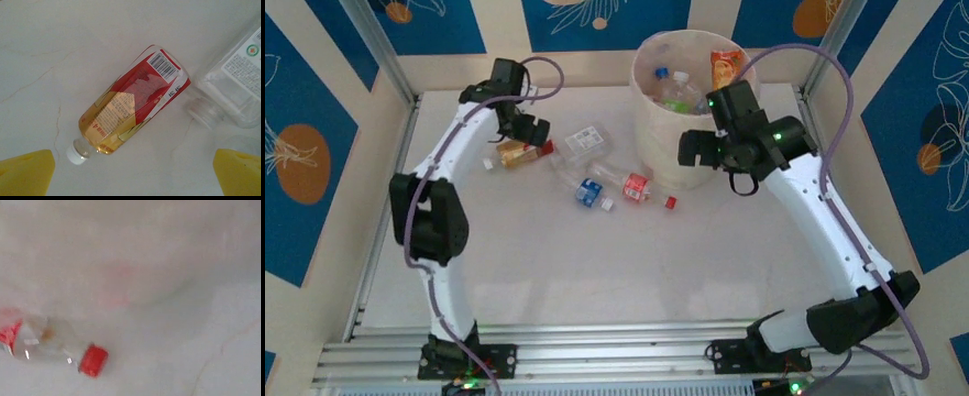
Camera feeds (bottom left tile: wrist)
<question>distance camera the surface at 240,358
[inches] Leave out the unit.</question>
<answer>14.0</answer>
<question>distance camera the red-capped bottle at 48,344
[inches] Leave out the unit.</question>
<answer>14.7</answer>
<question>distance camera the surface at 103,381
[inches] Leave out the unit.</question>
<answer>14.2</answer>
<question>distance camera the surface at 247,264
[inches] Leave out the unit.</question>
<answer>14.7</answer>
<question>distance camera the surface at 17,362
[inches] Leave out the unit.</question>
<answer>14.7</answer>
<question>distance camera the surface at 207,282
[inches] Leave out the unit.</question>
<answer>14.7</answer>
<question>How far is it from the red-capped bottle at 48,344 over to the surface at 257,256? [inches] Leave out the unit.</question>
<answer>9.6</answer>
